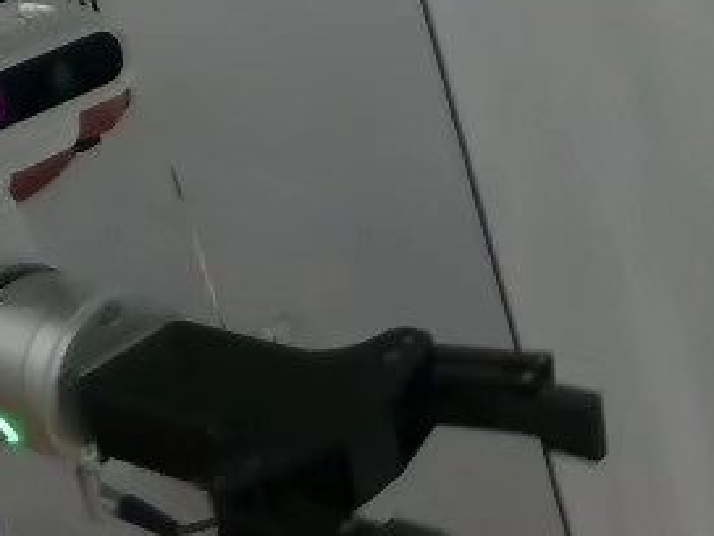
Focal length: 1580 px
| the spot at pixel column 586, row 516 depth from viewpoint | 2.03 m |
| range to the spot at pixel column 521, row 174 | 1.88 m |
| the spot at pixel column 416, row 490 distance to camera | 2.15 m |
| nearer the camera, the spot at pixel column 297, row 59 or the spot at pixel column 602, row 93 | The spot at pixel column 602, row 93 |
